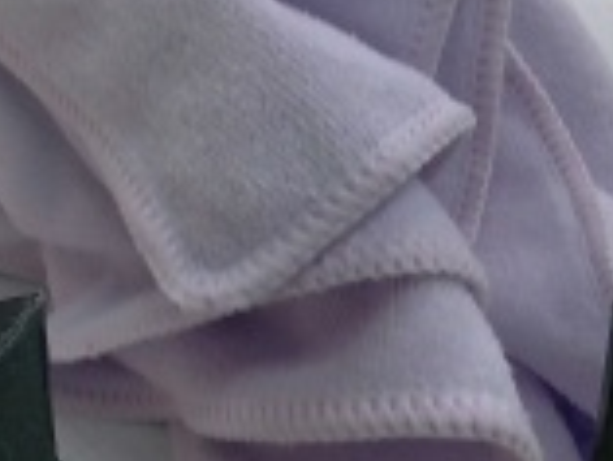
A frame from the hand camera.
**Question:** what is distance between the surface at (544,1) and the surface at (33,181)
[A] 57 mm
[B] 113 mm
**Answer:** B

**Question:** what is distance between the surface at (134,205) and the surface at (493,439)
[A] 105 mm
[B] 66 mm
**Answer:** B

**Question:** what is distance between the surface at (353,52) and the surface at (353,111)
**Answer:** 13 mm

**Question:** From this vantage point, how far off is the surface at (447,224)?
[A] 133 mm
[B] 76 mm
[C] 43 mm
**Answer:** A

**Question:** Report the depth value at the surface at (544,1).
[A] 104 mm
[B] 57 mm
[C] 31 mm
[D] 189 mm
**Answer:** D

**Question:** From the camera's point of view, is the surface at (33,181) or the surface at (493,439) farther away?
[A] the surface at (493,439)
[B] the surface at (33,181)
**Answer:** B

